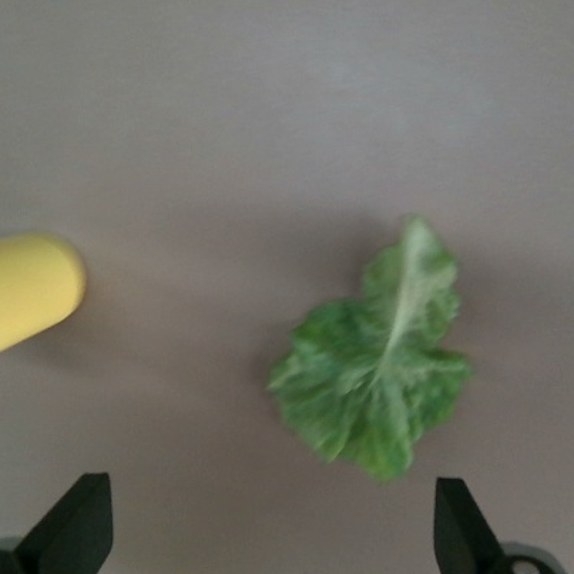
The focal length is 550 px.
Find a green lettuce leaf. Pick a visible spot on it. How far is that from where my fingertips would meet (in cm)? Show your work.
Where the fingertips would meet: at (277, 490), depth ≈ 16.4 cm
Green lettuce leaf: at (365, 379), depth ≈ 34.8 cm
Forward = object depth - fingertip depth = 34.8 - 16.4 = 18.4 cm
Right of the fingertips ≈ 4.3 cm
Down from the fingertips ≈ -0.3 cm
Distance = √(forward² + right² + down²) = √(18.4² + 4.3² + (-0.3)²) = 18.9 cm
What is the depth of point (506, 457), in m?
0.36
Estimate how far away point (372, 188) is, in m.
0.34
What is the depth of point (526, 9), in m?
0.30
